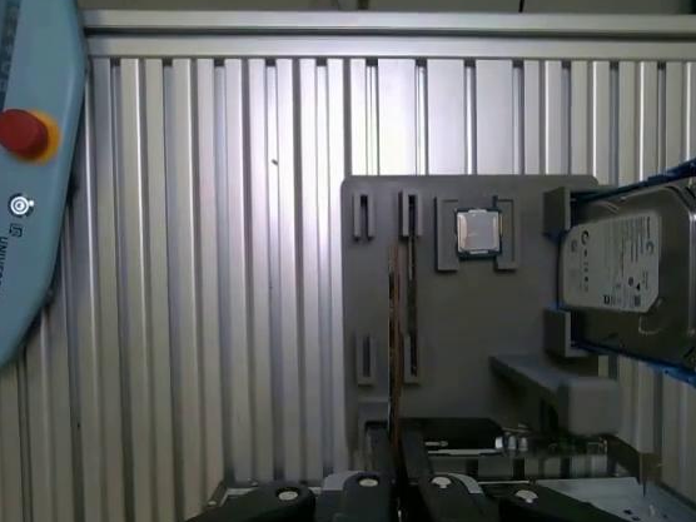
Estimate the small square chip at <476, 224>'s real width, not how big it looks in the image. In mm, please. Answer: 33 millimeters
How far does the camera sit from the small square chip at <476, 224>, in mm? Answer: 377 millimeters
